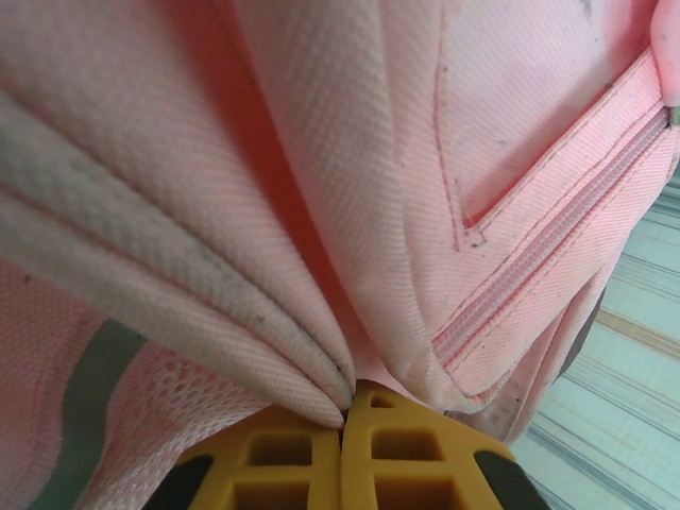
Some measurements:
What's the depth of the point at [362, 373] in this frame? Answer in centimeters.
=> 8.4 centimeters
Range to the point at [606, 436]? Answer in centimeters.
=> 62.3 centimeters
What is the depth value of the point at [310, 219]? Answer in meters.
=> 0.061 meters
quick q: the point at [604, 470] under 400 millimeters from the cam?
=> no
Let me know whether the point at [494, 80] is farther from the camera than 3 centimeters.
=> yes
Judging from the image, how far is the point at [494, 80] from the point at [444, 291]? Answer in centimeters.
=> 4.3 centimeters
